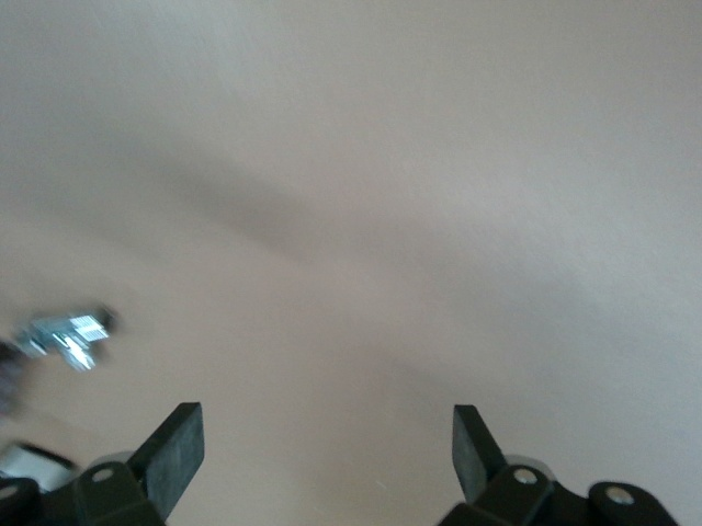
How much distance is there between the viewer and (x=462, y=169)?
0.279 metres

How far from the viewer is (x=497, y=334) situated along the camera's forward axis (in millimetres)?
314

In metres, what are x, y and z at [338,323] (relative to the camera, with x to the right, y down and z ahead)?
(-0.012, 0.041, 0.310)

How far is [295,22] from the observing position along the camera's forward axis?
0.829 ft

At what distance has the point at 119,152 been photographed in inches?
10.76

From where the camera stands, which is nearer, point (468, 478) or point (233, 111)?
point (468, 478)

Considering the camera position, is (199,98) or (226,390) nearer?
(199,98)

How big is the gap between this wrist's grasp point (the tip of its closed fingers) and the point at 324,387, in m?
0.164

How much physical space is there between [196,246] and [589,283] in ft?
0.913

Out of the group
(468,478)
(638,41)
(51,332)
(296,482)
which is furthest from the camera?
(296,482)

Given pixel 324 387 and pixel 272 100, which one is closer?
pixel 272 100

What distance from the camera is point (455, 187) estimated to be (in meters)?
0.282

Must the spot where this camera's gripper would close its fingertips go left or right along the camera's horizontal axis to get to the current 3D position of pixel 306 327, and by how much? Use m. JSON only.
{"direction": "left", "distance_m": 0.025}

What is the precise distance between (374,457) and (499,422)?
0.342ft

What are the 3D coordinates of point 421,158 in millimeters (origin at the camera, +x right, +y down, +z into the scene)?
(44, -71, 277)

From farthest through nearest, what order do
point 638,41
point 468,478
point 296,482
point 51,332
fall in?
point 296,482, point 51,332, point 638,41, point 468,478

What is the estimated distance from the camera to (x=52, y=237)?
0.288m

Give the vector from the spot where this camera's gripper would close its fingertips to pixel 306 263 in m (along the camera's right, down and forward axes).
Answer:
(-0.023, -0.065, 0.132)

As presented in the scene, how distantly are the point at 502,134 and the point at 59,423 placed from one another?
39.1 centimetres

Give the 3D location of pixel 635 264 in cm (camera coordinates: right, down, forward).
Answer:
(20.0, -0.2, 29.9)

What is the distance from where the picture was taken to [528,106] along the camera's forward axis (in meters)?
0.268

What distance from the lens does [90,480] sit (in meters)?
0.102

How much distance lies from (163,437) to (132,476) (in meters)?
0.020

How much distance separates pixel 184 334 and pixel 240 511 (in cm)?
16.7

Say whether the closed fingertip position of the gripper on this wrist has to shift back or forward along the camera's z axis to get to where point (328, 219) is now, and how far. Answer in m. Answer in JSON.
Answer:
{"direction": "forward", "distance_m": 0.123}

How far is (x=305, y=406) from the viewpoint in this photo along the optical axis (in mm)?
329

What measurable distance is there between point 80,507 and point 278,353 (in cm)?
22.2
